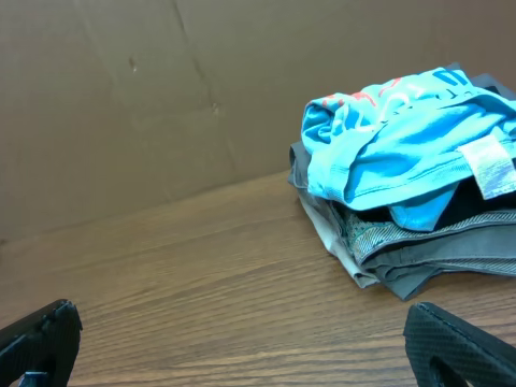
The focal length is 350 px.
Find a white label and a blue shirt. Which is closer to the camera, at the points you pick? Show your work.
White label: at (485, 154), depth ≈ 26.4 cm
Blue shirt: at (385, 133), depth ≈ 29.9 cm
Comparison: 26.4 < 29.9
Answer: white label
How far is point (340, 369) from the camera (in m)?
0.269
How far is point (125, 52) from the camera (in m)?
0.555
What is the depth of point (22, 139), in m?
0.633
